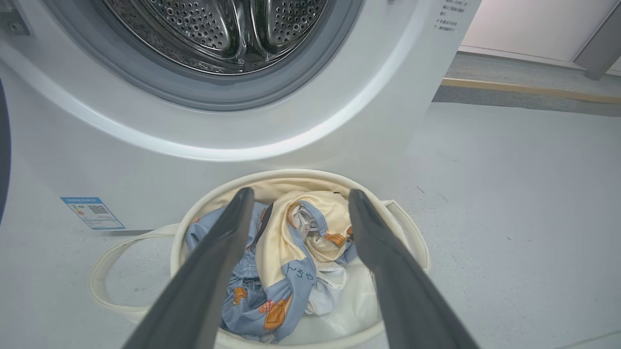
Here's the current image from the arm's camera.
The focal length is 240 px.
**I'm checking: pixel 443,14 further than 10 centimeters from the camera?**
Yes

